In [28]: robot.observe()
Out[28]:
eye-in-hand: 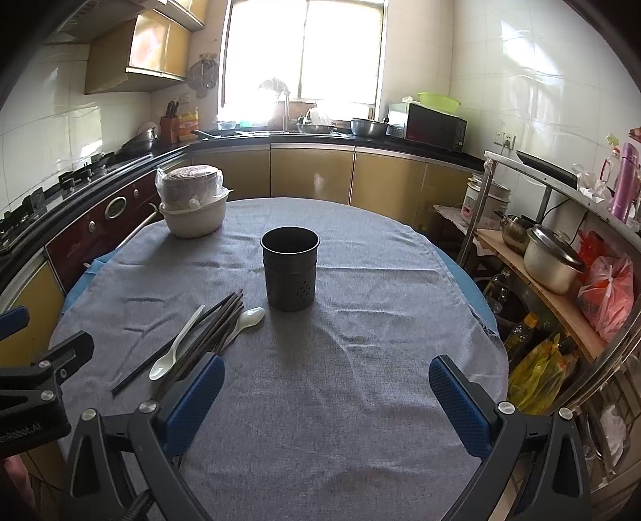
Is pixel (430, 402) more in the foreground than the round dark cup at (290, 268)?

Yes.

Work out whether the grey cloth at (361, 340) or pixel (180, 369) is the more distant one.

The grey cloth at (361, 340).

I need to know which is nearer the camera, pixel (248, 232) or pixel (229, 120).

Pixel (248, 232).

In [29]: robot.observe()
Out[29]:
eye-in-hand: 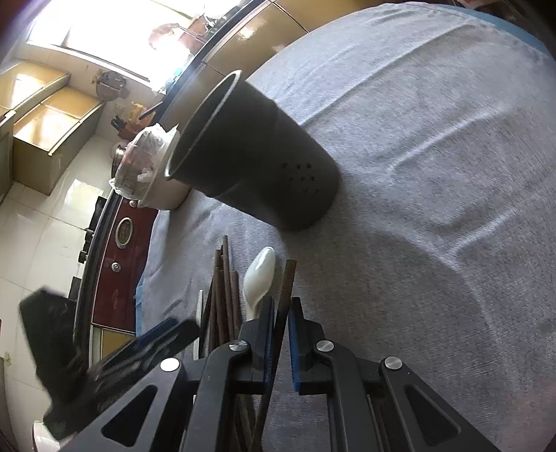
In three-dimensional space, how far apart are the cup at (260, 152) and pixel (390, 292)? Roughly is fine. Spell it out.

Ten centimetres.

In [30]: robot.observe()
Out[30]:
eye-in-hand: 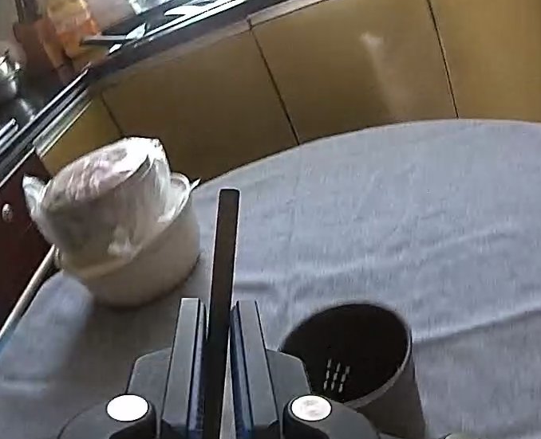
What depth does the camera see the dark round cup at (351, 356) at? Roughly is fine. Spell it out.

Thirty-one centimetres.

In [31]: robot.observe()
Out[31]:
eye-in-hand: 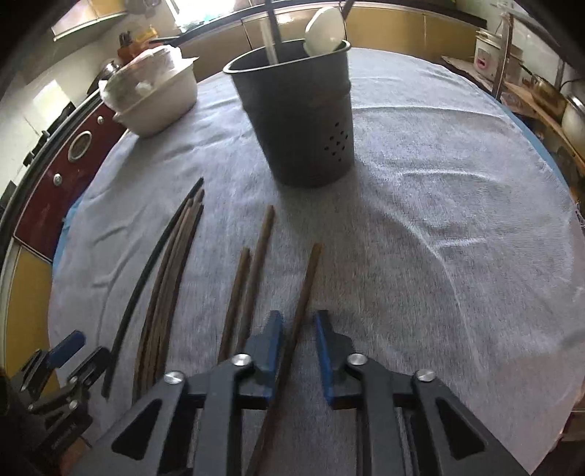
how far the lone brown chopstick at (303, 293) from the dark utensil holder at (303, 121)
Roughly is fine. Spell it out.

Ten centimetres.

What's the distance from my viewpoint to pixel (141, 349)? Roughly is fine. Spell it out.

Fourteen centimetres.

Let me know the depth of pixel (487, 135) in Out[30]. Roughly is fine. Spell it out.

Fifty-seven centimetres.

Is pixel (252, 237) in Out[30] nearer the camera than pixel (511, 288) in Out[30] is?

No.

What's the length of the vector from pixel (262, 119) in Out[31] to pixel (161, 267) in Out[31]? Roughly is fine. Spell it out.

Fourteen centimetres.

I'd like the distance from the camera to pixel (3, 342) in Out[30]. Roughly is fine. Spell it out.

Fifty-seven centimetres.

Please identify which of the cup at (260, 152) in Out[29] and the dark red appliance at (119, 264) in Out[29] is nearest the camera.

The cup.

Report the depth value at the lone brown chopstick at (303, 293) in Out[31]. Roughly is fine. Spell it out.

Fourteen centimetres.

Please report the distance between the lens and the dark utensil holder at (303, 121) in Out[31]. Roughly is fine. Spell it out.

Eleven centimetres.

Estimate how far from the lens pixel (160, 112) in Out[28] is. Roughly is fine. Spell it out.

One hundred fifteen centimetres.

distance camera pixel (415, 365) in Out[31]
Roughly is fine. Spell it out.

Eleven centimetres.

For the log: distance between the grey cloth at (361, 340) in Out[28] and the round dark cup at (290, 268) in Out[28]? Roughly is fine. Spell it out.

Fourteen centimetres.

